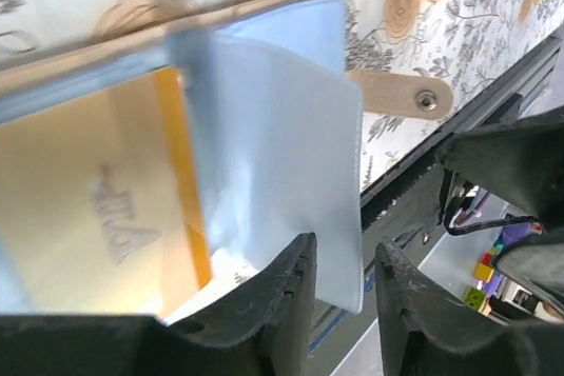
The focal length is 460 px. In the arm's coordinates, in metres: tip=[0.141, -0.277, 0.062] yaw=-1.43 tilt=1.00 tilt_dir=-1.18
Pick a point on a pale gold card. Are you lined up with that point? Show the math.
Pale gold card: pixel (70, 172)
Going straight down, the gripper lands at: (293, 220)
Error right in the image ≈ -0.051 m
Error up in the image ≈ 0.042 m
Image right, in the arm's axes = (cos(yaw), sin(yaw)) = (cos(-1.43), sin(-1.43)) = (0.140, -0.990)
Image up, in the arm's axes = (-sin(yaw), cos(yaw)) = (0.990, 0.140)
Move = error right × image right + error up × image up = -0.051 × (0.140, -0.990) + 0.042 × (0.990, 0.140) = (0.034, 0.056) m
Target = tip + move = (0.141, -0.277) + (0.034, 0.056) = (0.175, -0.221) m
Distance to move = √(0.034² + 0.056²) = 0.066 m
Lined up (within 0.02 m)? 0.066 ≥ 0.02, so no
